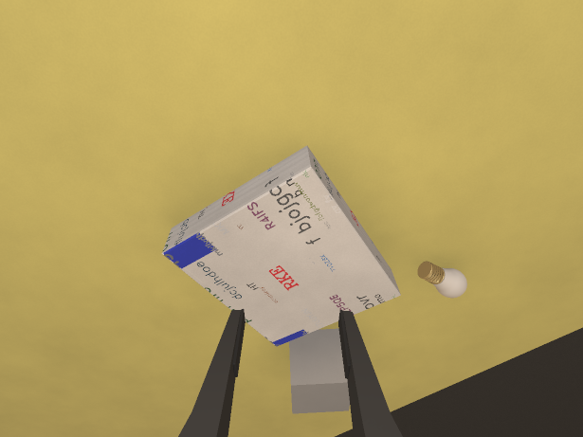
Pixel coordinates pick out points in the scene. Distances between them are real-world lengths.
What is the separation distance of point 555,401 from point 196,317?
282.7 cm

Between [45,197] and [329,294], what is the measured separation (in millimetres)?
167

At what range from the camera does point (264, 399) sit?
1.091 feet

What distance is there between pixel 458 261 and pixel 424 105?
0.376 feet

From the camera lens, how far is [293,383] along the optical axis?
23.4cm

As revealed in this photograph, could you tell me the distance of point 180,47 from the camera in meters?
0.144

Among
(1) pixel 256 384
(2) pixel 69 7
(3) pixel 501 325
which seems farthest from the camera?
(1) pixel 256 384

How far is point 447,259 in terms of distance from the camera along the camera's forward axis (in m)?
0.226

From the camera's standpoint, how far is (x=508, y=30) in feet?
0.477

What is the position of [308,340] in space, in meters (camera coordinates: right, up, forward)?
(0.013, -0.093, 0.260)

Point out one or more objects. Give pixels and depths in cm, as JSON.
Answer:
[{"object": "box", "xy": [283, 251], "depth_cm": 18.5}, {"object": "bulb", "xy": [444, 279], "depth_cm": 21.6}, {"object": "block", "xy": [318, 373], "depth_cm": 23.9}]

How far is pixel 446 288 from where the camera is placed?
218 millimetres

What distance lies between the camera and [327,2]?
0.448 ft

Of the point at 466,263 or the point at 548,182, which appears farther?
the point at 466,263

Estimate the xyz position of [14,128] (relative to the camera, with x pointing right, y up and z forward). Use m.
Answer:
(-0.131, 0.043, 0.162)

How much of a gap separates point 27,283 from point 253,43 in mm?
212

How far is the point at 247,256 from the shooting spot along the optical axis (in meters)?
0.186

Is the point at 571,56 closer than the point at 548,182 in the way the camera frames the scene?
Yes
